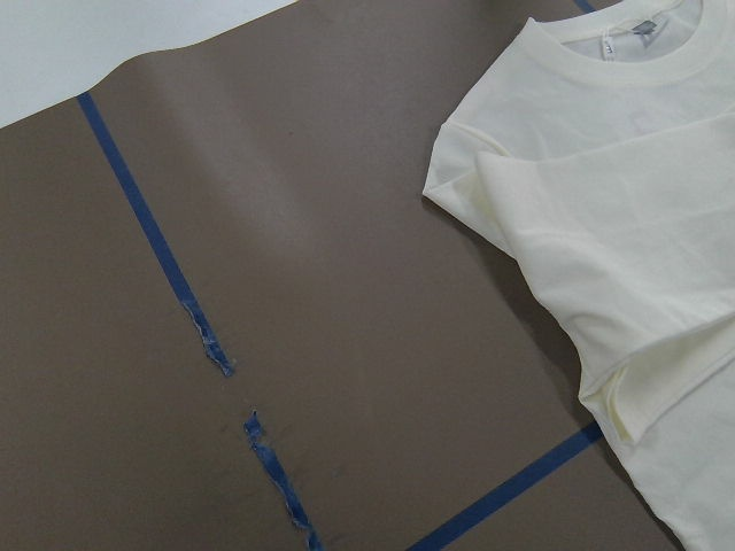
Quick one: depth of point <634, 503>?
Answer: 0.31 metres
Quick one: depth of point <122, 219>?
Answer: 0.37 metres
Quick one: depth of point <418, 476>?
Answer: 0.31 metres
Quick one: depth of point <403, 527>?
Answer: 0.30 metres
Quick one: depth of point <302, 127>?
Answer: 0.40 metres
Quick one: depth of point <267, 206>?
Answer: 0.38 metres
